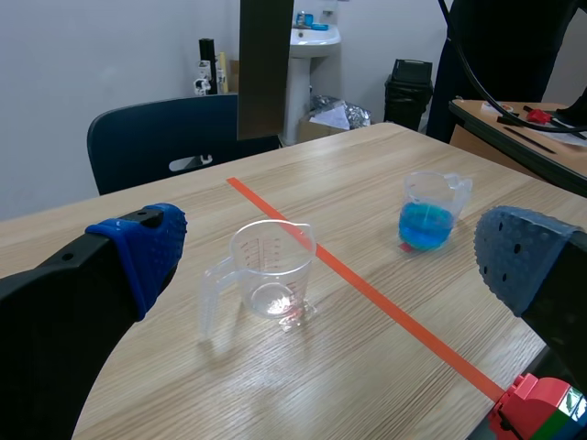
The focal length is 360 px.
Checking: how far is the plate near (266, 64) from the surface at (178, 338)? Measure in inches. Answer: It's about 11 in.
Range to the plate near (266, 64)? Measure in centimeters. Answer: That's 29 cm.
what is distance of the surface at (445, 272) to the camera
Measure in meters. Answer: About 0.50 m.
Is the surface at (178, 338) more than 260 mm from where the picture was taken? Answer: Yes.
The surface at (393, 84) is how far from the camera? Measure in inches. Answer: Estimated at 98 in.
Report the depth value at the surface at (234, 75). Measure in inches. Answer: It's about 103 in away.
